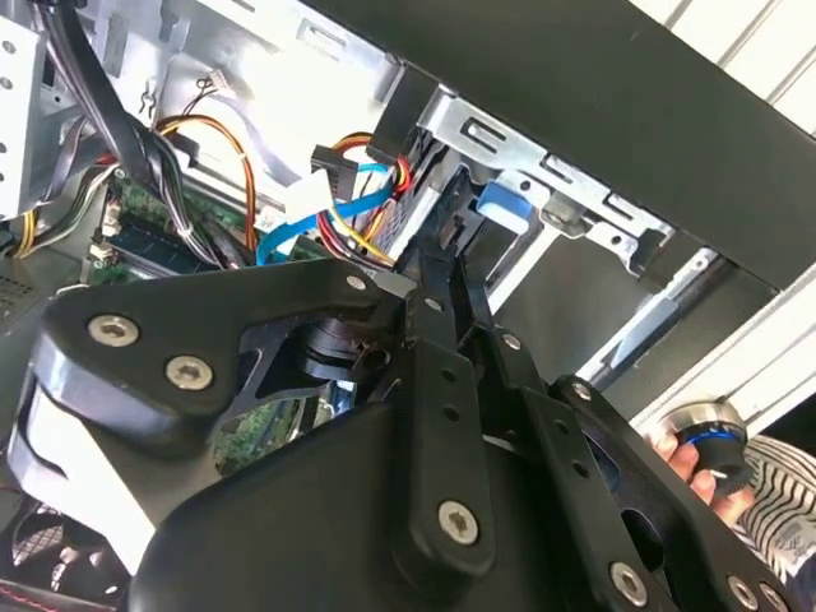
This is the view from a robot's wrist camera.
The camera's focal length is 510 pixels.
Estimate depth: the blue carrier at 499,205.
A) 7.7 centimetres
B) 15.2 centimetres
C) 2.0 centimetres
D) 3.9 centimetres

B)

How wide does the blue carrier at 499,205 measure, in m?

0.011 metres

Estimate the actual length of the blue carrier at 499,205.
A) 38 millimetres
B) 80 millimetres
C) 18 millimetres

C)

